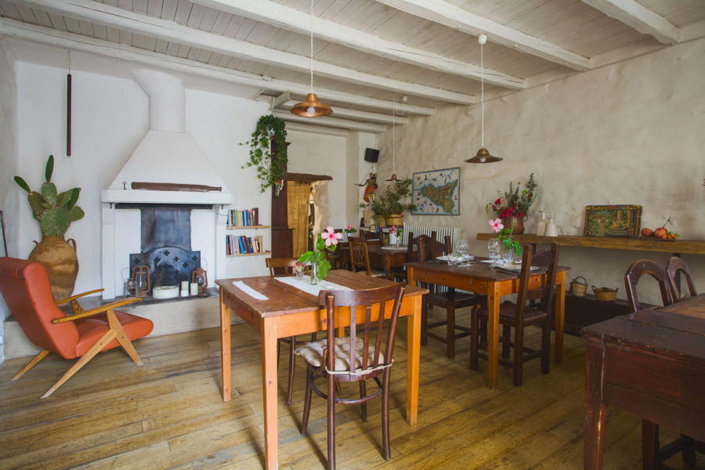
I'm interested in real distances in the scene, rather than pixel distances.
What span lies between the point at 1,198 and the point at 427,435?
4.11m

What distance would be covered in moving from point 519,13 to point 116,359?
4538mm

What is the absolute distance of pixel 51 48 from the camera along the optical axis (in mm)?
3752

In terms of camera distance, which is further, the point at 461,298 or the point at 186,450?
the point at 461,298

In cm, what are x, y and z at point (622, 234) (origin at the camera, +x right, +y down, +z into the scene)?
(282, 0, 396)

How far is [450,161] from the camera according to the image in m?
5.95

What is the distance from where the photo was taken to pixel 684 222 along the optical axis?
141 inches

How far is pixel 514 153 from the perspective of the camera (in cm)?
505

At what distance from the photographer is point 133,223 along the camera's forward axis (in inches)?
179

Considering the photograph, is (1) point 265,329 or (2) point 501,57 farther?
(2) point 501,57

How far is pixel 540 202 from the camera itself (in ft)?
15.6

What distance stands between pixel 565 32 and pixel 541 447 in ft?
11.7

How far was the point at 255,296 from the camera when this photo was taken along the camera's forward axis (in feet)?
7.01

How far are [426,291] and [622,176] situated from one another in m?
3.16

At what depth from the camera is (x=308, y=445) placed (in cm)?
204

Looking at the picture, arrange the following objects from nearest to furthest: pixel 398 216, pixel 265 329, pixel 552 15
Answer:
pixel 265 329 → pixel 552 15 → pixel 398 216

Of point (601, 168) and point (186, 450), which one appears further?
point (601, 168)

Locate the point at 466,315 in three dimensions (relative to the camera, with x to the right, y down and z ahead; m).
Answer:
(1.39, 0.98, 4.63)

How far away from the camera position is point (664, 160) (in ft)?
12.1

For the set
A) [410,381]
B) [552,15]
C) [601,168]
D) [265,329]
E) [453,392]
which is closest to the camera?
[265,329]

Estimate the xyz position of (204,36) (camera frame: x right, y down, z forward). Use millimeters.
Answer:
(-1374, -1838, 3506)

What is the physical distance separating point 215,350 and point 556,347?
2.98 metres

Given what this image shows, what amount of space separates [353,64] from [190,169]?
2.29 meters
